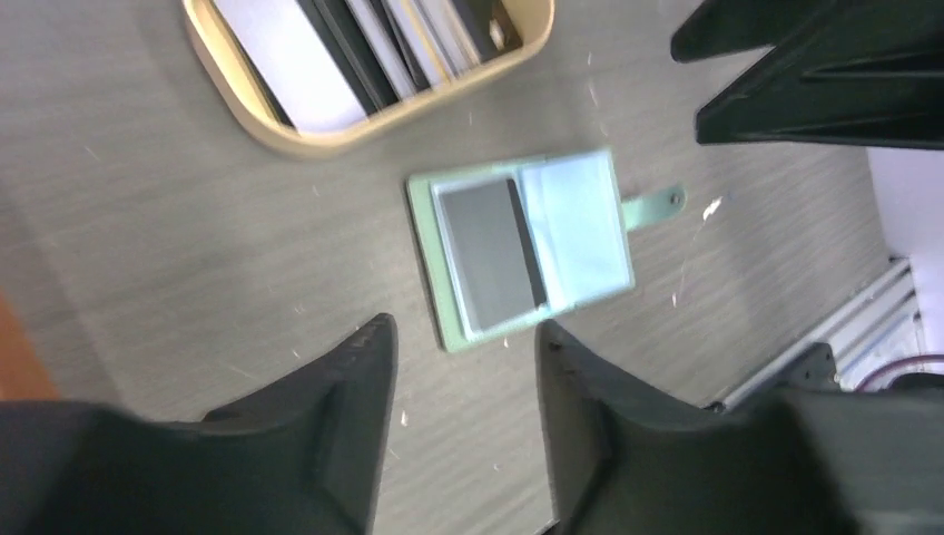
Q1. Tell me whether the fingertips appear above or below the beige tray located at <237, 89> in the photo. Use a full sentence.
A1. The fingertips appear below the beige tray located at <237, 89> in the photo.

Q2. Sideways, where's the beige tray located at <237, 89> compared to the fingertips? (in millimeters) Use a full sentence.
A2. Seen from the wrist camera, the beige tray located at <237, 89> is offset from the fingertips by 104 millimeters to the left.

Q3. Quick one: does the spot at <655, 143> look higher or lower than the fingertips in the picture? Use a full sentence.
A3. In the picture, the spot at <655, 143> appears higher than the fingertips.

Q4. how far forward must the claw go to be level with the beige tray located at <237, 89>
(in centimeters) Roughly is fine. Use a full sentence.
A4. Looking down the gripper's axis, the fingertips are behind the beige tray located at <237, 89> by 12 centimeters.

